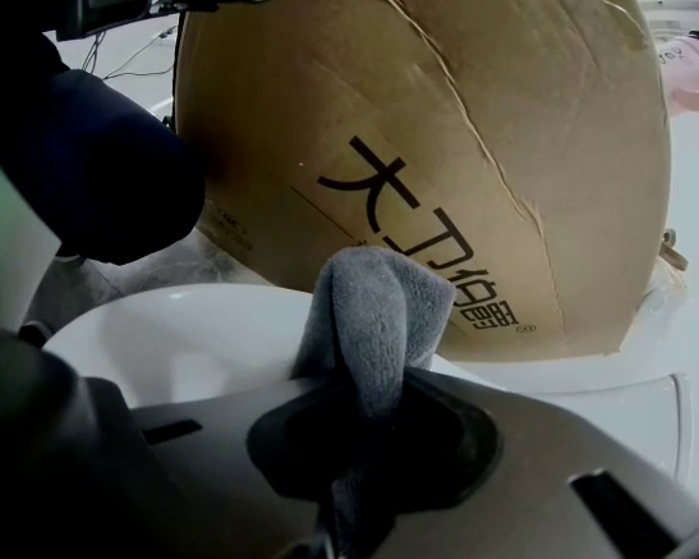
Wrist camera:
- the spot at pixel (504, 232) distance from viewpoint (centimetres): 13.7
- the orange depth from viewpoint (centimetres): No orange in view
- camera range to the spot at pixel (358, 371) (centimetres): 8.5
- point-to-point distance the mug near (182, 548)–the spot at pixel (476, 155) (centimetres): No mug in this image
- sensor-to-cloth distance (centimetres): 9.3
